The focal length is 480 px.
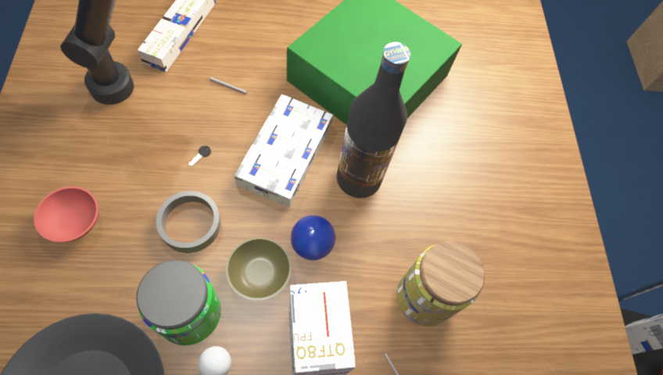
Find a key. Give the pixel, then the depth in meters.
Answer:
[201, 154], 0.792 meters

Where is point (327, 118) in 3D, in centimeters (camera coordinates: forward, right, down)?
(80.6, -0.6, -11.5)

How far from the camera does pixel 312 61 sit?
0.789 metres

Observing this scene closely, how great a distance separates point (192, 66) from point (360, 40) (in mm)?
306

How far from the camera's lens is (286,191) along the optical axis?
741mm

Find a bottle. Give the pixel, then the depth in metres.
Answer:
[374, 126], 0.610 metres

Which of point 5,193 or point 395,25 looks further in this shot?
point 395,25

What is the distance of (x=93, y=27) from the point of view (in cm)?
66.8

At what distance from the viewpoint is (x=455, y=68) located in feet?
3.032

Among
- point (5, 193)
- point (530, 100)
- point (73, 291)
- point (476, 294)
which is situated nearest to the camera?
point (476, 294)

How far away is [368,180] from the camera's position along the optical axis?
72.8 centimetres

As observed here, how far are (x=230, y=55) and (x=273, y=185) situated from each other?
297mm

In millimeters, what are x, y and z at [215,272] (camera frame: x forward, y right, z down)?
(712, -171, 125)

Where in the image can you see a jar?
(178, 302)

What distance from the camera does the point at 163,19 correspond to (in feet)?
2.846

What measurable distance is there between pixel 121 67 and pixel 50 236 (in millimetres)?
302

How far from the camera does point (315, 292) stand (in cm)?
54.0

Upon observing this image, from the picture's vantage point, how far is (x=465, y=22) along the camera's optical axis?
98.0 centimetres

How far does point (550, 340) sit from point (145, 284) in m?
0.570

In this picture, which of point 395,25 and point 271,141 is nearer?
point 271,141

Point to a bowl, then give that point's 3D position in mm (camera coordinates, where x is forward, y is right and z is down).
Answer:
(258, 269), at (716, -108, 121)
